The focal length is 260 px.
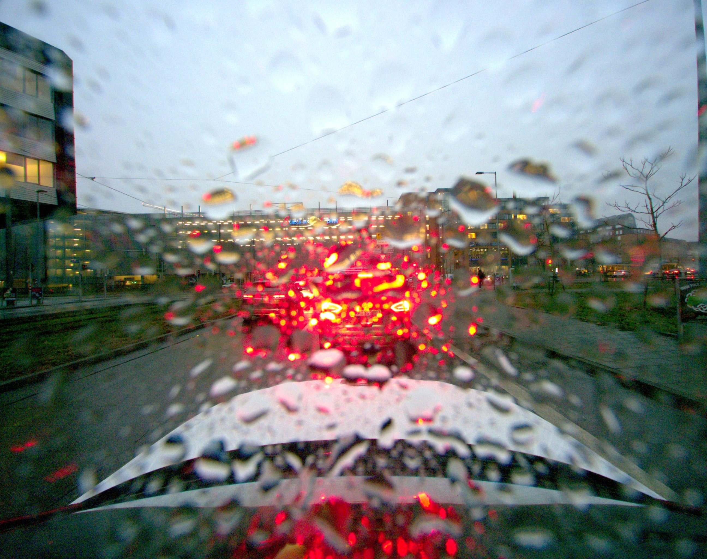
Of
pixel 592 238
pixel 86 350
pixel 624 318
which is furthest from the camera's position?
pixel 592 238

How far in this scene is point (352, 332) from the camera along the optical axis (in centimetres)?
477

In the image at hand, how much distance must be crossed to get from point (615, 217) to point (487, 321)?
6.14 metres

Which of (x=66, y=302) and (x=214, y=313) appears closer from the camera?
(x=214, y=313)

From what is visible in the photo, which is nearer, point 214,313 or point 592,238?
point 214,313

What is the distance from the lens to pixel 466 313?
10.3m

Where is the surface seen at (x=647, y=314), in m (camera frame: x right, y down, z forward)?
(8.67, 1.07, 7.95)

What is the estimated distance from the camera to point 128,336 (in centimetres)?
685

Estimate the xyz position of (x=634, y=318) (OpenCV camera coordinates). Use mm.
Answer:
(7561, 1107, 7238)

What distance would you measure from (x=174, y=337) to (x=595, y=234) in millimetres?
42147

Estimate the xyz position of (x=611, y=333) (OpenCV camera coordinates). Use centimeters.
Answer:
(584, 126, 610)

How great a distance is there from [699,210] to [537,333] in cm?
364

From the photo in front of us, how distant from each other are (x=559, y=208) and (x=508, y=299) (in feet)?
19.4

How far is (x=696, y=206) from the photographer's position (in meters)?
4.94

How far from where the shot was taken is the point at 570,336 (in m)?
6.03

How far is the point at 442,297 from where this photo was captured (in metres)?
16.8

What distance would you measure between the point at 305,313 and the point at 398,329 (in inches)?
546

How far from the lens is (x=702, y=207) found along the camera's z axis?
4.99m

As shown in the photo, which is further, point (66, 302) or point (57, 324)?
point (66, 302)

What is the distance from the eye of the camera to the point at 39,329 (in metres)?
8.73

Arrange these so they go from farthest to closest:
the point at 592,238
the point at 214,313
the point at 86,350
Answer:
the point at 592,238, the point at 214,313, the point at 86,350

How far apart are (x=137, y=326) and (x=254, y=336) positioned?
3701 millimetres

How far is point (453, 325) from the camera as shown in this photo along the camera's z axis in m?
8.37
